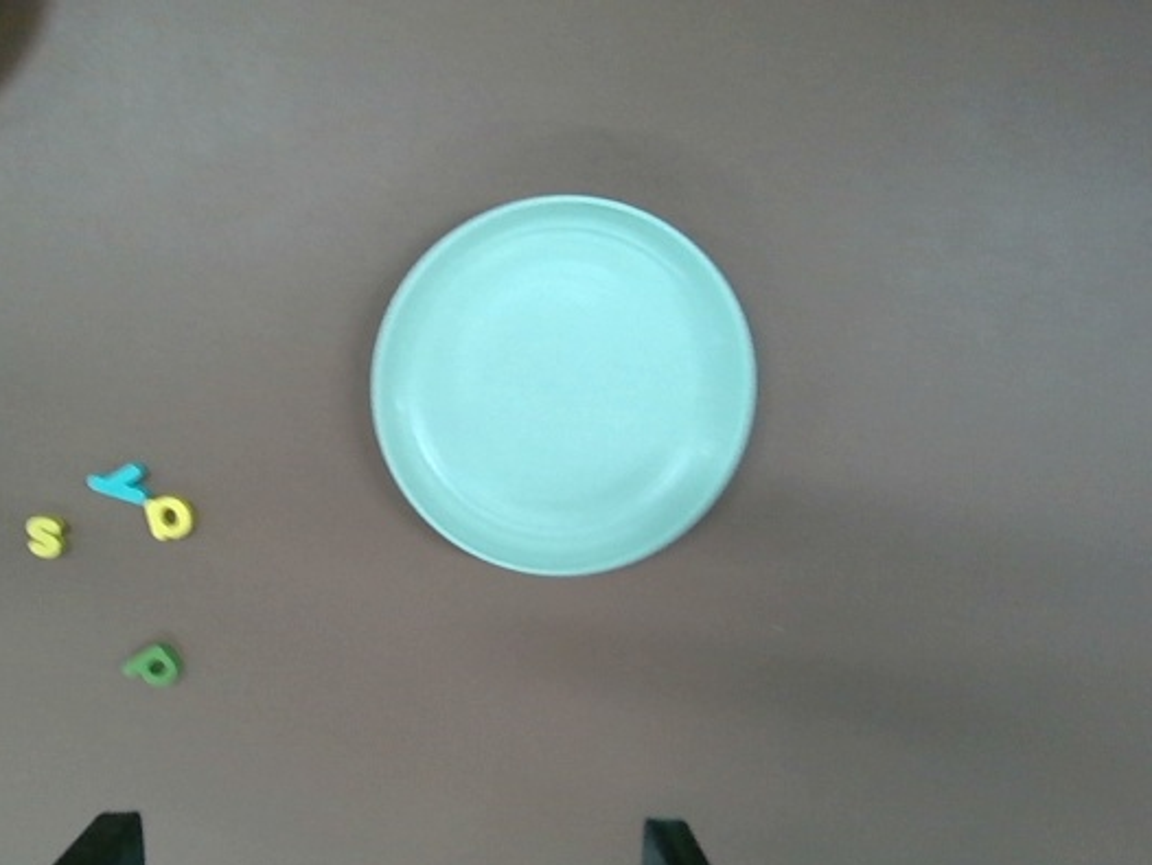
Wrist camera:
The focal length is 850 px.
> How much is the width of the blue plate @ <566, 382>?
20.0 cm
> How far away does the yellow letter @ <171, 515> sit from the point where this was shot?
50.8 cm
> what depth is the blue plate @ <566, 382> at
46.4 cm
